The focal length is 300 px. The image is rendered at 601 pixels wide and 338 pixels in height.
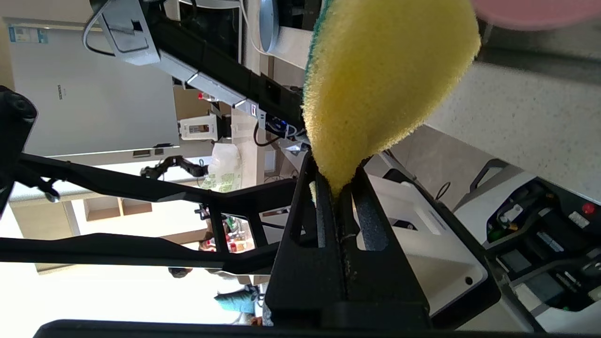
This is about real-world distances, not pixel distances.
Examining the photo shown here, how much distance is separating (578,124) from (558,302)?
0.938 m

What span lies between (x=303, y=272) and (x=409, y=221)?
0.425 metres

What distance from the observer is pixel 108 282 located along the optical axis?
140.02 inches

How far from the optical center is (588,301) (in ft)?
2.805

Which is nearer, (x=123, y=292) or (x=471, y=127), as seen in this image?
(x=471, y=127)

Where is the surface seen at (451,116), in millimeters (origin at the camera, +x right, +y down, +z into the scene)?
(206, -71, 411)

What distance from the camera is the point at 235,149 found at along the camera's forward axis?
72.75 inches

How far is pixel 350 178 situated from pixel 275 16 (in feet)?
3.365

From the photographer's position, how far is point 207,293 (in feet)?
13.505

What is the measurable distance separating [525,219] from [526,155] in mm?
791

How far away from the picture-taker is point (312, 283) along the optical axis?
73mm

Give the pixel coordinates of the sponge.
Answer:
(380, 80)

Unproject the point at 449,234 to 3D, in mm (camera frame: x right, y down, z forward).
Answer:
(224, 100, 451)

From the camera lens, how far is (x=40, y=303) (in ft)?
10.701

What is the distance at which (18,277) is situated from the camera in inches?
121.53

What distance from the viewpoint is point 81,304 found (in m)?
3.477

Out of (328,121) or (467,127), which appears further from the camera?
(467,127)
